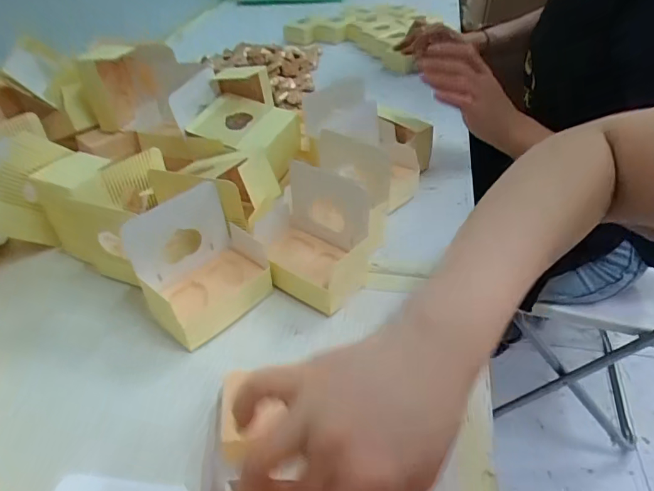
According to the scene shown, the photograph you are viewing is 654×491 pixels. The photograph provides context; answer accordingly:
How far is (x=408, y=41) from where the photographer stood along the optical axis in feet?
2.948

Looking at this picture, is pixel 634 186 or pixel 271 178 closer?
pixel 634 186

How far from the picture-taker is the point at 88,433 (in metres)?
0.360

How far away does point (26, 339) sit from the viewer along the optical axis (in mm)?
429

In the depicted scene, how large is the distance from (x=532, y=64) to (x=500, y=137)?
9.82 inches

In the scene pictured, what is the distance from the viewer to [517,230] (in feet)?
0.937

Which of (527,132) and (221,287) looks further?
(527,132)

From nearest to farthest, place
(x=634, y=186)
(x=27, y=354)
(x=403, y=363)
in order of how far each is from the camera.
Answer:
1. (x=403, y=363)
2. (x=634, y=186)
3. (x=27, y=354)

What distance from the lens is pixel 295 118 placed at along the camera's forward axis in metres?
0.586

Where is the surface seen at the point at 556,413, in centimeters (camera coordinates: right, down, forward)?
(54.8, 40.1, 111.8)

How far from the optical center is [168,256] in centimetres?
42.4

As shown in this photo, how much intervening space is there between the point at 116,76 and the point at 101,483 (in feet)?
1.747

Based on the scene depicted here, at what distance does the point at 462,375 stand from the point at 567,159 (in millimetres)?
171

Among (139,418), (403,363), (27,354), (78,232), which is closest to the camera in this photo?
(403,363)

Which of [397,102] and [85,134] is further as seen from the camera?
[397,102]

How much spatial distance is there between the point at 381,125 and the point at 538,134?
7.76 inches

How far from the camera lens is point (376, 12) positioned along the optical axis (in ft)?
3.672

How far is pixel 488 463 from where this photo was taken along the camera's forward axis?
32.1cm

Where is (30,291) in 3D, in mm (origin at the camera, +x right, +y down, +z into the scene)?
(-298, 46, 470)

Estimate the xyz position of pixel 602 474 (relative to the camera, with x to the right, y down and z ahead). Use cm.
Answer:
(60.2, 49.9, 102.1)

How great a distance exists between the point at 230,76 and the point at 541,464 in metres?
1.022

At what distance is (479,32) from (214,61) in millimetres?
542

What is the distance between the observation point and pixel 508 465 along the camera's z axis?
1038 millimetres
